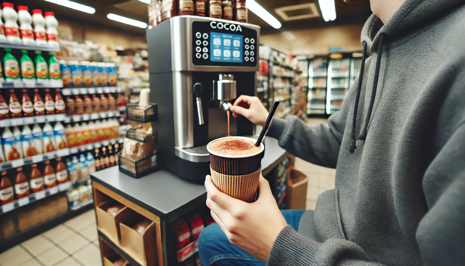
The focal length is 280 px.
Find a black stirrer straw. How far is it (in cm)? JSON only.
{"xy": [267, 123], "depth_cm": 53.8}
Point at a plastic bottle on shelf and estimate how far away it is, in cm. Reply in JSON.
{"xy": [25, 25], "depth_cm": 136.6}
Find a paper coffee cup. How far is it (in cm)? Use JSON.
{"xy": [235, 160], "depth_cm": 49.4}
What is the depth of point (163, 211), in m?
0.662
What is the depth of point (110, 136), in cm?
188.0
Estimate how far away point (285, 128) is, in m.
0.836
